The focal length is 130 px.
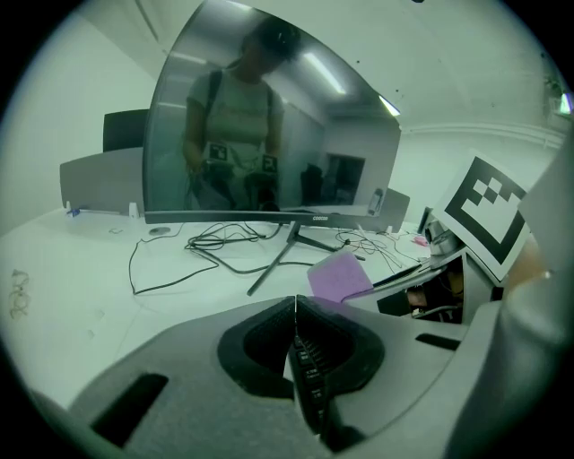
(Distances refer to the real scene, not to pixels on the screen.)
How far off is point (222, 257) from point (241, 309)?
0.230m

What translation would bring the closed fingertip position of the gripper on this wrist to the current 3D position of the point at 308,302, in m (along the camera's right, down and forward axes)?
(0.006, 0.003, -0.014)

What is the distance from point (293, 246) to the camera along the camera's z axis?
37.4cm

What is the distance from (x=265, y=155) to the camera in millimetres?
184

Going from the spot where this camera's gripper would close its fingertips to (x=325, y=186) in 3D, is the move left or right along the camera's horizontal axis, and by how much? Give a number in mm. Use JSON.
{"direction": "right", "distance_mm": 63}

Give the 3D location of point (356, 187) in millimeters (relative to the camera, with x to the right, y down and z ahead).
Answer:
(170, -107, 323)

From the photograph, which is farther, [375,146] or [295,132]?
[375,146]

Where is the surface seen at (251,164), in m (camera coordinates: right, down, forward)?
(-0.056, -0.093, 0.180)

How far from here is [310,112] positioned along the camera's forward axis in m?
0.184

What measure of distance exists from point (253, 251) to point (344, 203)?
0.840 ft

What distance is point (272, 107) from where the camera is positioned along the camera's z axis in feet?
0.506

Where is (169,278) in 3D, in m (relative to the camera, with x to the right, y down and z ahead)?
(-0.210, 0.085, 0.180)

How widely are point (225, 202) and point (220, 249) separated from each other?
165 mm

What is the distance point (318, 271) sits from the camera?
16.3 centimetres

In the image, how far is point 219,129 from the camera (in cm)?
13.9

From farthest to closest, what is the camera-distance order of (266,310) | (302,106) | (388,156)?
(388,156)
(302,106)
(266,310)

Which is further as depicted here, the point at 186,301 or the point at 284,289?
the point at 284,289

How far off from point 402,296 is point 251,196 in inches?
8.50

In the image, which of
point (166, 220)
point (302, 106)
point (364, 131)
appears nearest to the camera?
point (166, 220)

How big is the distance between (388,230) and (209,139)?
34.02 inches

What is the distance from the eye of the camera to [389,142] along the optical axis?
0.328m

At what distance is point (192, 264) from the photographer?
0.758 ft

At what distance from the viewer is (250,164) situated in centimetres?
18.0

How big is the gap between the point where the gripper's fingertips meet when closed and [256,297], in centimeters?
11.9

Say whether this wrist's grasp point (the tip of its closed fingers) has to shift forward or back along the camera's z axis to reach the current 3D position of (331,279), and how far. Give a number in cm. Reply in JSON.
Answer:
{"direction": "forward", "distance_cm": 4.2}

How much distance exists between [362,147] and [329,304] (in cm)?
34.6

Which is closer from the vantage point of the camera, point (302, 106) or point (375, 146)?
point (302, 106)
